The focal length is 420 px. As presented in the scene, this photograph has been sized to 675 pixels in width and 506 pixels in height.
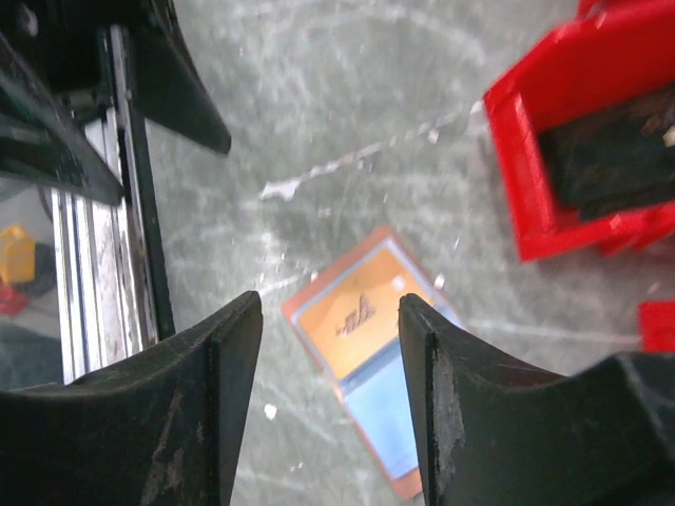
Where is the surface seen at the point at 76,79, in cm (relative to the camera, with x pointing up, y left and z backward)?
(10.3, 16.3, -24.8)

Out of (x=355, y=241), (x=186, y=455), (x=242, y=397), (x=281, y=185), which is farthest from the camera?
(x=281, y=185)

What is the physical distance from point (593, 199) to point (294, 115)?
0.789ft

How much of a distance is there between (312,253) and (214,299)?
94 millimetres

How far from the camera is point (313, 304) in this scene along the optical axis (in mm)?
303

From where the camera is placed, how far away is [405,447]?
10.60 inches

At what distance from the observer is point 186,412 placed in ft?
0.263

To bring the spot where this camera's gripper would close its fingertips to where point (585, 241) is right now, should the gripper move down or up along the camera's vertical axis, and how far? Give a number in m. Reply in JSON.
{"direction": "up", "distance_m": 0.021}

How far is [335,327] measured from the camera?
29.6 cm

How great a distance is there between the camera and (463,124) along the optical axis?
1.028 feet

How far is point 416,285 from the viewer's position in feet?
0.948

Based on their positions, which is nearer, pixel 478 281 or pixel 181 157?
pixel 478 281

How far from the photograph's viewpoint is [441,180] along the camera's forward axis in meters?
0.310

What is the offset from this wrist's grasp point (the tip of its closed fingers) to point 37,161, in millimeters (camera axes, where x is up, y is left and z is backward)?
(57, 137, -37)

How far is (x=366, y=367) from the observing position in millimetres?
286

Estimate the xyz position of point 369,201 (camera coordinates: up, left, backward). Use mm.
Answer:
(37, -19, -323)

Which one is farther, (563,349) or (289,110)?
(289,110)

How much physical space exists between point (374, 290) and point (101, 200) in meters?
0.176

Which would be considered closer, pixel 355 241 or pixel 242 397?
pixel 242 397

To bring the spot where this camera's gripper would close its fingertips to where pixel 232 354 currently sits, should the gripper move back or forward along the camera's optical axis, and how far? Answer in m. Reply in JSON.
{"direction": "back", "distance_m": 0.035}

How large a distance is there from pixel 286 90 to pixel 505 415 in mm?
362

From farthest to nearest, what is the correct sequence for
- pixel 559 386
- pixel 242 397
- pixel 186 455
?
pixel 242 397 > pixel 186 455 > pixel 559 386

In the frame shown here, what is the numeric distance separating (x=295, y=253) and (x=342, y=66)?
0.166m

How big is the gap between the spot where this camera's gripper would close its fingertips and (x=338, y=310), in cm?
15.0

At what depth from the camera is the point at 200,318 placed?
0.348 m

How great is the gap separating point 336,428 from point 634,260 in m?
0.228

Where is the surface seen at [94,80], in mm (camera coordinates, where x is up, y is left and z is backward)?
(107, 158, -258)
